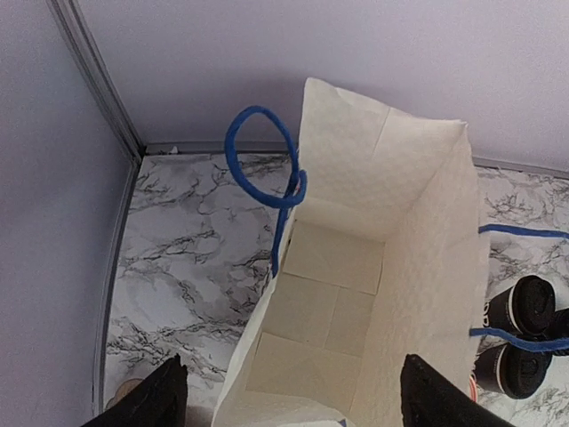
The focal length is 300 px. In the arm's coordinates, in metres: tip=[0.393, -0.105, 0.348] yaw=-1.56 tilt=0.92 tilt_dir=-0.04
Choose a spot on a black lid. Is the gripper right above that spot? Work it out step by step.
Black lid: at (534, 295)
Spot straight below the gripper: (280, 368)
Error right in the picture ~ 0.351 m
Error up in the picture ~ 0.052 m
Picture right, in the arm's axes = (cos(yaw), sin(yaw)) = (cos(-1.56), sin(-1.56)) = (0.011, -1.000)
Picture up, in the arm's axes = (-sin(yaw), cos(yaw)) = (1.000, 0.011)
Move = error right * picture right + error up * picture up = 0.351 * (0.011, -1.000) + 0.052 * (1.000, 0.011) = (0.056, -0.350) m
New position = tip + move = (0.393, -0.105) + (0.056, -0.350) = (0.449, -0.455) m
Length of the move = sqrt(0.056**2 + (-0.350)**2) = 0.354 m
Lined up (within 0.02 m)? 0.354 >= 0.02, so no
